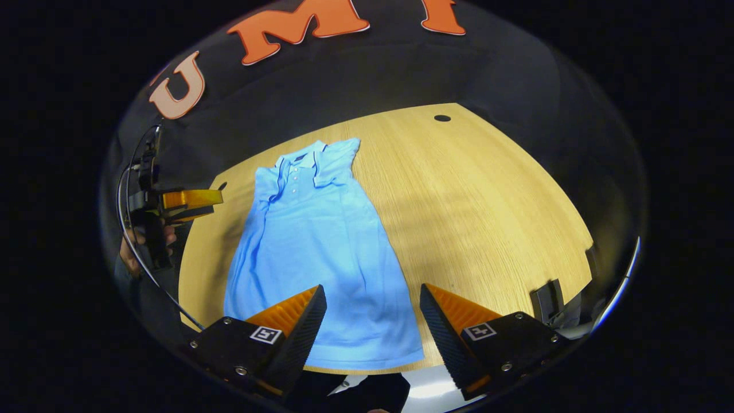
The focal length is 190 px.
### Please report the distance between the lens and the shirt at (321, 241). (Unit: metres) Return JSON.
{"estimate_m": 0.289}

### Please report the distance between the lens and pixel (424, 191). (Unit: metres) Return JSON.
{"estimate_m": 0.310}

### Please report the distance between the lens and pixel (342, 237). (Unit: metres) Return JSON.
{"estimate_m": 0.285}

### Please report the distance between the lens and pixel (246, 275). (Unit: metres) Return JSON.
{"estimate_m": 0.268}

